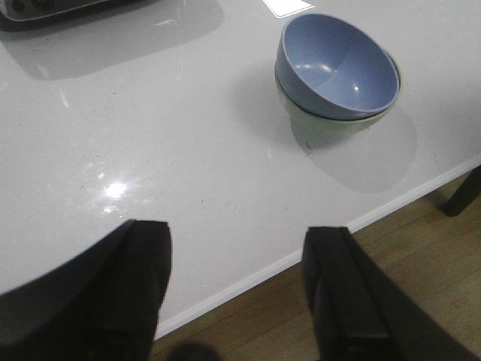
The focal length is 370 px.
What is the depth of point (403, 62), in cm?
48.1
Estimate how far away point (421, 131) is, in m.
0.42
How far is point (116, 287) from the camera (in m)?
0.09
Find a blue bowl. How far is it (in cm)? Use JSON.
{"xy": [333, 71], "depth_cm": 44.7}
